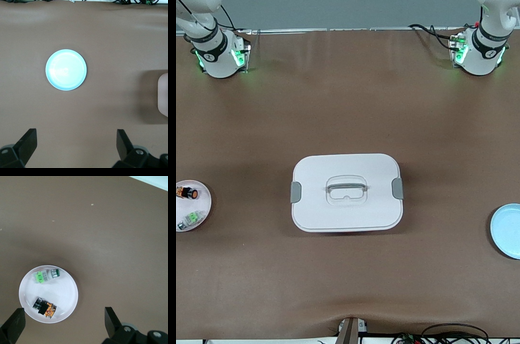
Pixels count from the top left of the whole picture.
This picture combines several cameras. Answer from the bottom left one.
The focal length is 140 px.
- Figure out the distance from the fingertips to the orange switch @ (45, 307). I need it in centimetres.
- 27.0 cm
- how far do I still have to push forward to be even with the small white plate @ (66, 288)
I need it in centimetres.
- 26.1 cm
